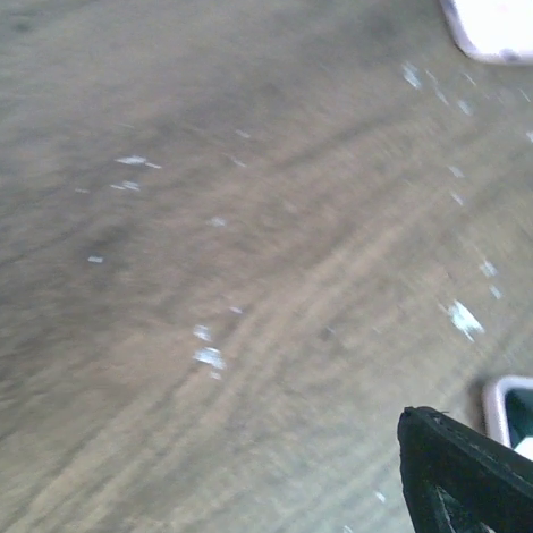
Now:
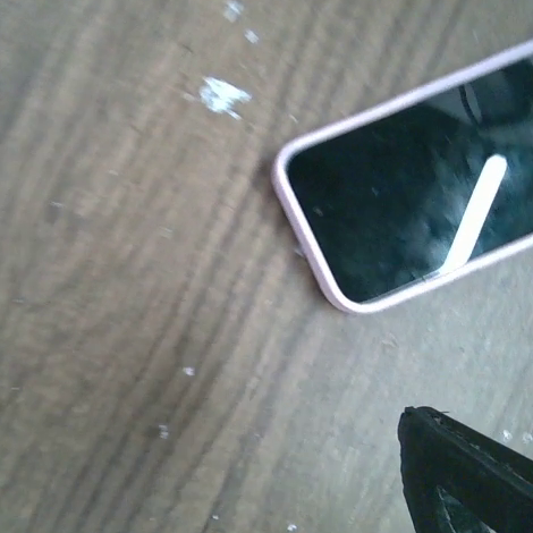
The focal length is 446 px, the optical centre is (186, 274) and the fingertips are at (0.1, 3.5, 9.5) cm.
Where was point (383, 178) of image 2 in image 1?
out of view
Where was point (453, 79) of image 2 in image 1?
out of view
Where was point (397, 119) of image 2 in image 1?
out of view
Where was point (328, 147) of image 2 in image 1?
out of view
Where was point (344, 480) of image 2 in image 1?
out of view
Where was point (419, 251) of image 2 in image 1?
out of view
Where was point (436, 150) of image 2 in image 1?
out of view
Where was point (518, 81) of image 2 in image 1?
out of view
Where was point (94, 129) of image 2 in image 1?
[373, 295]
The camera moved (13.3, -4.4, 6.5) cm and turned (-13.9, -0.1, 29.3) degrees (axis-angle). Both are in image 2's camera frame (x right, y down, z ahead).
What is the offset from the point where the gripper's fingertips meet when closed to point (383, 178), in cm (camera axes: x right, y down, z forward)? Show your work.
Same point in image 1: out of view, so can't triangulate
Estimated depth ~ 17.8 cm
Right of the camera ~ 8.0 cm
Down from the camera ~ -3.9 cm
Offset = (right, down, depth) - fingertips = (8.0, -3.9, 17.8) - (0.1, 3.5, 9.5) = (7.9, -7.4, 8.3) cm
Between the fingers? no
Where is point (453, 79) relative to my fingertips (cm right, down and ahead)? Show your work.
Same point in image 1: out of view, so can't triangulate
Estimated depth ~ 18.2 cm
Right of the camera ~ 11.1 cm
Down from the camera ~ -8.1 cm
Offset = (right, down, depth) - fingertips = (11.1, -8.1, 18.2) - (0.1, 3.5, 9.5) = (11.0, -11.6, 8.7) cm
Between the fingers? no
